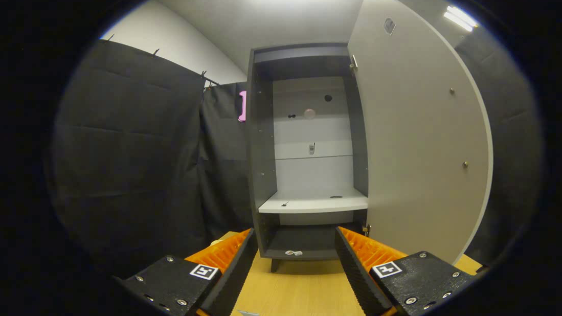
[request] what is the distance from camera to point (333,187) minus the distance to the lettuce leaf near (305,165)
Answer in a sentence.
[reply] There isn't a lettuce leaf in this view.
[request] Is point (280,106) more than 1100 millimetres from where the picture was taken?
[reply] No
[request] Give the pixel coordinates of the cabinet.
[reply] (261,163)
